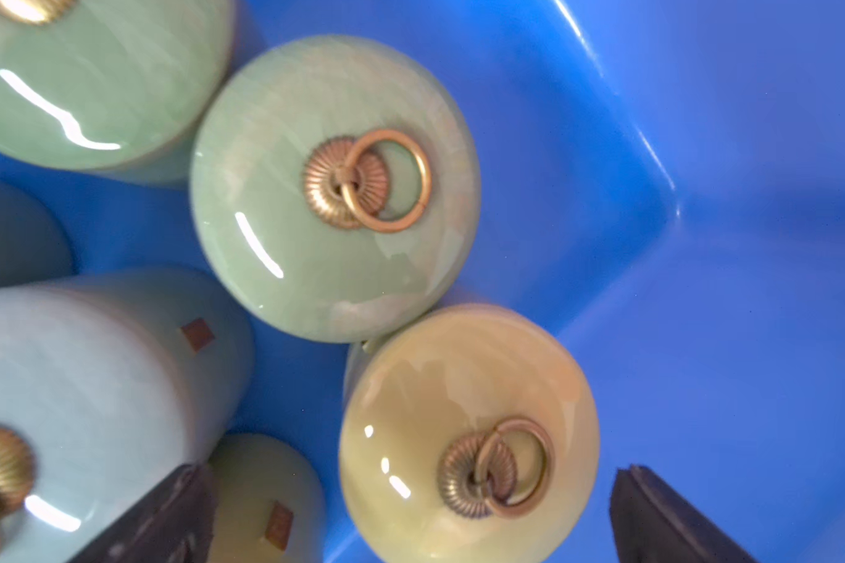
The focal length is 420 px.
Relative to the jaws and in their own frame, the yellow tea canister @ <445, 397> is 1 centimetre to the right, 0 centimetres up and 2 centimetres forward.
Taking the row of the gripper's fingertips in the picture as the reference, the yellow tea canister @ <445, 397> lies above it.
